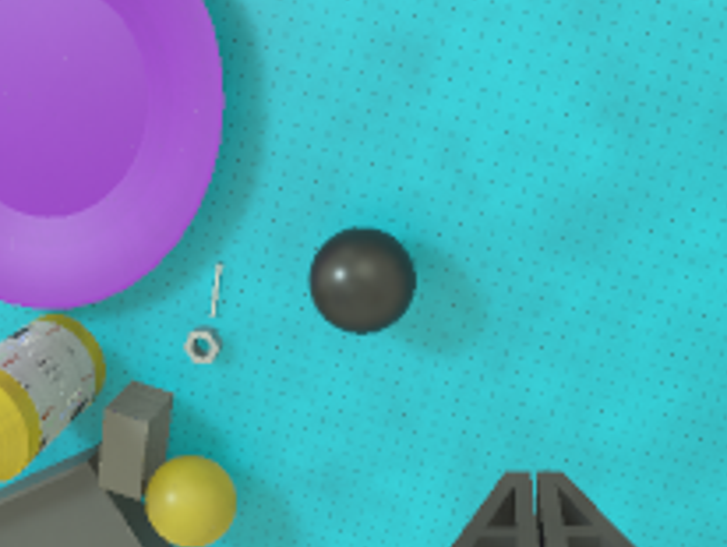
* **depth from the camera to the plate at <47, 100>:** 0.479 m
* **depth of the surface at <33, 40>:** 0.470 m
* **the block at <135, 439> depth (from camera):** 0.482 m
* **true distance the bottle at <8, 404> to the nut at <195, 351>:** 0.121 m
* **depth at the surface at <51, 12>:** 0.464 m
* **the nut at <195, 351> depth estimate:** 0.502 m
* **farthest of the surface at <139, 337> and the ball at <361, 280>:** the surface at <139, 337>
